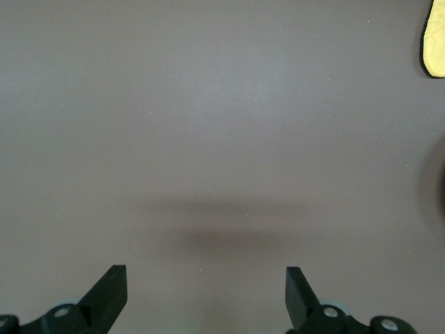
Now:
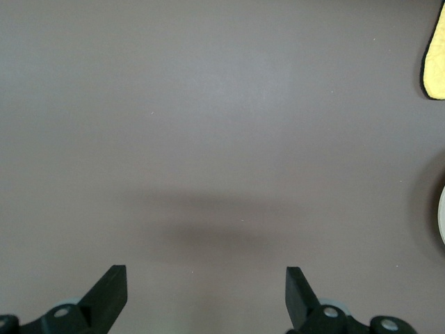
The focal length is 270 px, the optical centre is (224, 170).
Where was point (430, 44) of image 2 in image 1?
[428, 20]
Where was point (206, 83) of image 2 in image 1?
[201, 79]
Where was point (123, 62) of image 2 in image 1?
[118, 65]
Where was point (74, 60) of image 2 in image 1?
[71, 67]
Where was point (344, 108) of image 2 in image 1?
[342, 93]
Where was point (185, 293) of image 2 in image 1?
[195, 291]
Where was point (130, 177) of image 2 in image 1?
[132, 178]
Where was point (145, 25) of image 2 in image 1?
[137, 27]
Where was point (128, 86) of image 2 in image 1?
[124, 88]
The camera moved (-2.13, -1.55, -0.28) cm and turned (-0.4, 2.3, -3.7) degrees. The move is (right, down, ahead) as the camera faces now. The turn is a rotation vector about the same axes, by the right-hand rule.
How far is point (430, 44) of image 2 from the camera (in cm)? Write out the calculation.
Match in image 1: (428, 20)
Lens distortion: small
Without the rotation = (428, 20) rotated by (0.4, -2.3, 3.7) degrees = (421, 35)
Disparity in x = 421 - 430 = -9 px, too small to triangulate
Estimated depth ≈ 52.9 cm
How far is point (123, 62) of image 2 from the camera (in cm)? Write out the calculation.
Match in image 1: (118, 65)
Lens distortion: small
Without the rotation = (118, 65) rotated by (0.4, -2.3, 3.7) degrees = (112, 54)
Disparity in x = 112 - 123 = -11 px
Pixels from centre = 112 - 224 = -112 px
Depth = (focal length × move right - pixels from centre × move ahead) / disparity = (270 × (-2.13) - (-112) × (-0.28)) / (-11) = (-575.1 - 31.36) / (-11) = -606.46 / (-11) = 55.1 cm
